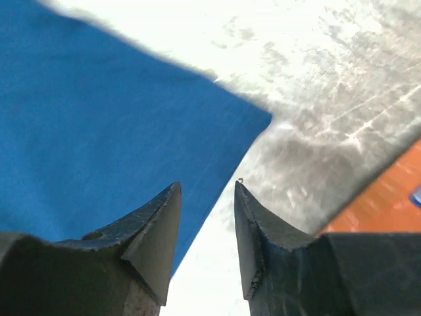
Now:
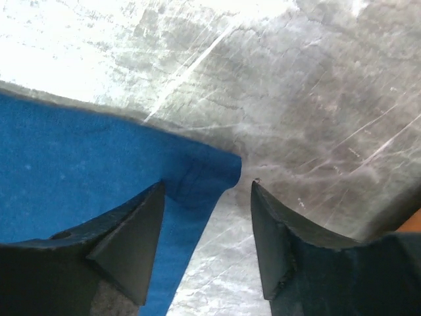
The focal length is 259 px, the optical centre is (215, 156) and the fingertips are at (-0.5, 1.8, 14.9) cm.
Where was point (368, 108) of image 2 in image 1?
[356, 95]
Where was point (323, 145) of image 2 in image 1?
[325, 117]
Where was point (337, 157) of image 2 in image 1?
[333, 128]
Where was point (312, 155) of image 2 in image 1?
[317, 123]
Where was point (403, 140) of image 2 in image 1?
[379, 123]
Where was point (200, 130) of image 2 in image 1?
[248, 93]
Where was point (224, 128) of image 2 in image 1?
[263, 94]
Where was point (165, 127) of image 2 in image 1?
[226, 87]
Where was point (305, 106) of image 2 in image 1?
[316, 88]
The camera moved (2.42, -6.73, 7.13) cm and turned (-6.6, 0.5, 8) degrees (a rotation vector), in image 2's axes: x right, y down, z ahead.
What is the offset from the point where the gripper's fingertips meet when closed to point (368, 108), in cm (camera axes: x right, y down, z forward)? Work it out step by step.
Match in image 1: (356, 95)
Lens distortion: small
Without the rotation = (356, 95) rotated by (6.6, -0.5, -8) degrees = (346, 43)
Disparity in y = 43 − 108 = -65 px
Pixels from centre = 43 − 156 = -113 px
Depth = (focal length × move down − pixels from centre × move ahead) ÷ disparity = (259 × (-6.73) − (-113) × 7.13) ÷ (-65) = (-1743.07 − (-805.69)) ÷ (-65) = -937.38 ÷ (-65) = 14.4 cm
Right of the camera = (x − centre x) × depth ÷ focal length = (368 − 215) × 14.4 ÷ 259 = 8.5 cm
Down from the camera = (y − centre y) × depth ÷ focal length = (108 − 156) × 14.4 ÷ 259 = -2.7 cm
From the fingertips = (right, down, depth) − fingertips = (8.5, -2.7, 14.4) − (-0.5, 1.8, 14.9) = (9.0, -4.5, -0.5) cm
Would the fingertips close on that exact spot? no
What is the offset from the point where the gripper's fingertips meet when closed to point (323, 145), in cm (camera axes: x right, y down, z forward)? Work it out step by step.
Match in image 1: (325, 117)
Lens distortion: small
Without the rotation = (325, 117) rotated by (6.6, -0.5, -8) degrees = (317, 71)
Disparity in y = 71 − 145 = -74 px
Pixels from centre = 71 − 156 = -85 px
Depth = (focal length × move down − pixels from centre × move ahead) ÷ disparity = (259 × (-6.73) − (-85) × 7.13) ÷ (-74) = (-1743.07 − (-606.05)) ÷ (-74) = -1137.02 ÷ (-74) = 15.4 cm
Right of the camera = (x − centre x) × depth ÷ focal length = (323 − 215) × 15.4 ÷ 259 = 6.4 cm
Down from the camera = (y − centre y) × depth ÷ focal length = (145 − 156) × 15.4 ÷ 259 = -0.7 cm
From the fingertips = (right, down, depth) − fingertips = (6.4, -0.7, 15.4) − (-0.5, 1.8, 14.9) = (6.9, -2.5, 0.5) cm
Would the fingertips close on that exact spot? no
